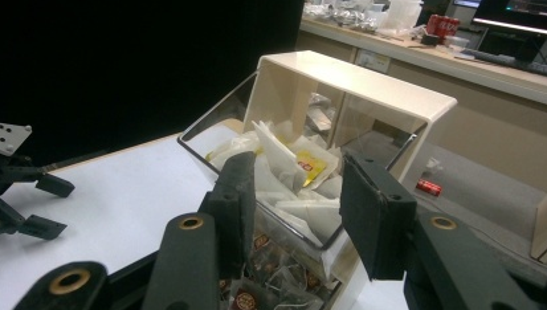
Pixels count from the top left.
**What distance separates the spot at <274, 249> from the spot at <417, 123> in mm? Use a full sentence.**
The spot at <274, 249> and the spot at <417, 123> are 183 millimetres apart.

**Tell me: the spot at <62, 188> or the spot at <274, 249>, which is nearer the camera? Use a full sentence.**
Between the spot at <62, 188> and the spot at <274, 249>, the lens is nearest to the spot at <274, 249>.

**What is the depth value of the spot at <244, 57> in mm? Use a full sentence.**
The image puts the spot at <244, 57> at a depth of 1517 millimetres.

